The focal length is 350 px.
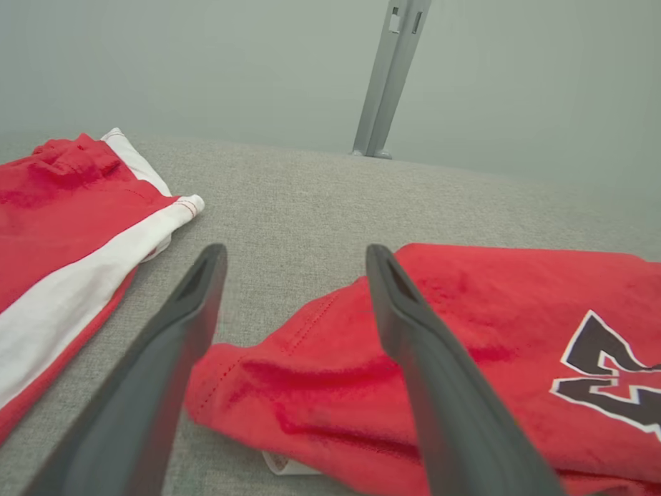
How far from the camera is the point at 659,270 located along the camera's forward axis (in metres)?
0.27

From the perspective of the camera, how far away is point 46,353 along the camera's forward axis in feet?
0.49

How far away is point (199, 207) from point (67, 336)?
12.2 cm

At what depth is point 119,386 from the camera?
60mm

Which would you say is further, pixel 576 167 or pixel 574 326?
pixel 576 167

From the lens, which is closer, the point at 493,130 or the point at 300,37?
the point at 300,37

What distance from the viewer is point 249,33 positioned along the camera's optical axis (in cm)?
58.1

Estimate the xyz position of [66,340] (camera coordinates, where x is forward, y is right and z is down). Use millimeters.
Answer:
(158, -130, 46)

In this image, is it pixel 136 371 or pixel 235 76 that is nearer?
pixel 136 371

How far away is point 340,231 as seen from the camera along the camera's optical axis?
281 mm

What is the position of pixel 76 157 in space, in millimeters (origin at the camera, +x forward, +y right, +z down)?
(246, -197, -71)

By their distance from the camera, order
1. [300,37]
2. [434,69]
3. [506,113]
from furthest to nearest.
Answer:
[506,113] > [434,69] > [300,37]

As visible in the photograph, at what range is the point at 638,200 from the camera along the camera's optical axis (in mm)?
487

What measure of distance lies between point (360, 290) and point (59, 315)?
0.516ft

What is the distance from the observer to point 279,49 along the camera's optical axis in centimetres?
60.6

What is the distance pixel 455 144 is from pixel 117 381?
828 mm

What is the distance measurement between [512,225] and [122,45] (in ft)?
2.18

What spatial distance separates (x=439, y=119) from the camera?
0.75 metres

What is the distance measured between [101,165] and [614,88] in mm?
934

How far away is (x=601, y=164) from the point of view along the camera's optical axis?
86.5cm

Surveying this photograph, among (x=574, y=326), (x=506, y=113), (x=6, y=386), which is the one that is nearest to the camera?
(x=6, y=386)

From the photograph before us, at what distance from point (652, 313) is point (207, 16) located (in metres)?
0.68

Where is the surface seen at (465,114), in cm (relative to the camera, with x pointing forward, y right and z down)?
(74.4, 27.5, -27.5)
